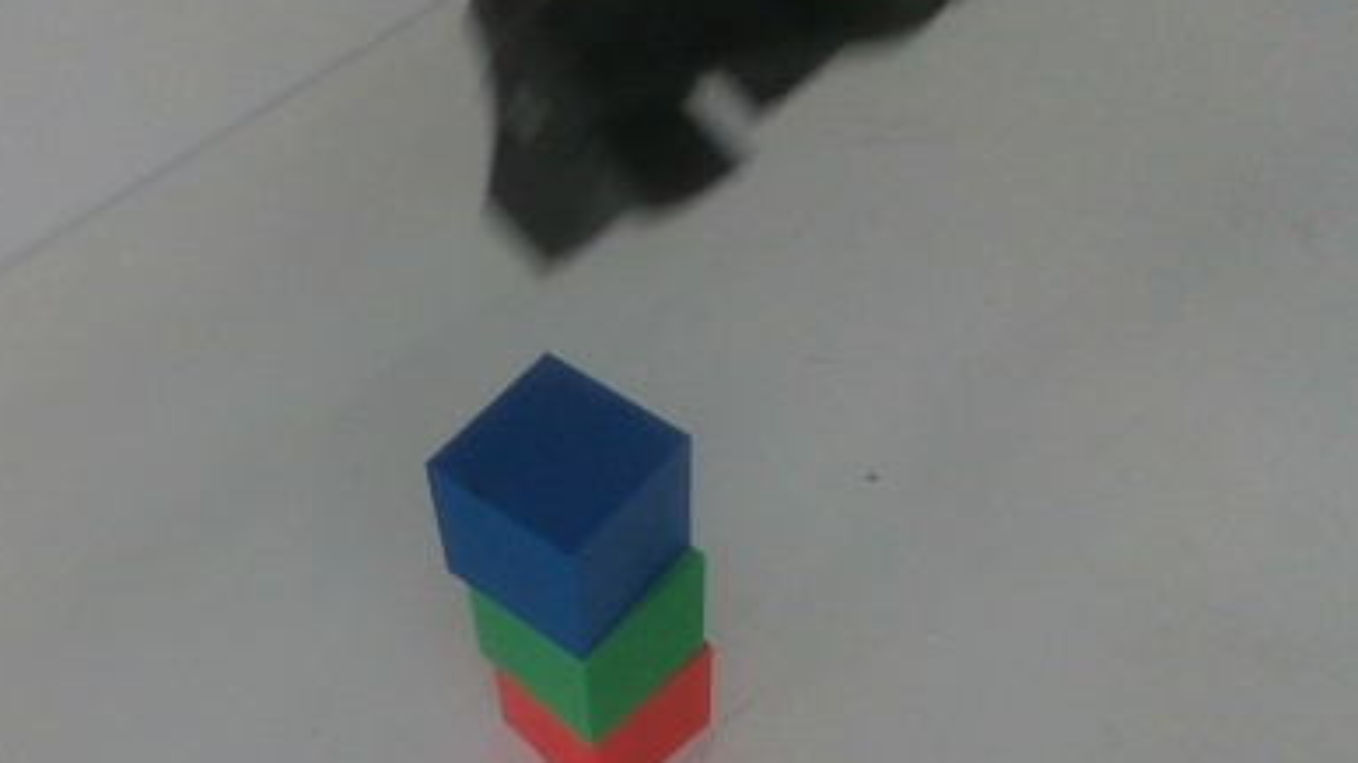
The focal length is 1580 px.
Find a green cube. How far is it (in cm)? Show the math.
Location: (593, 687)
Endpoints: (509, 673), (701, 635)
Apparent size = sqrt((701 - 509)^2 + (673 - 635)^2) = 196 px
True size: about 6.0 cm
Depth = focal length * true size / apparent size = 1580 * 6.0 / 196 = 48.4 cm
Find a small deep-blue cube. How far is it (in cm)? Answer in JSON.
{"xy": [561, 474], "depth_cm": 42.0}
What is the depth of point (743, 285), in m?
0.674
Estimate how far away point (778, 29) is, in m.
0.290
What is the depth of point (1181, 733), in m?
0.519
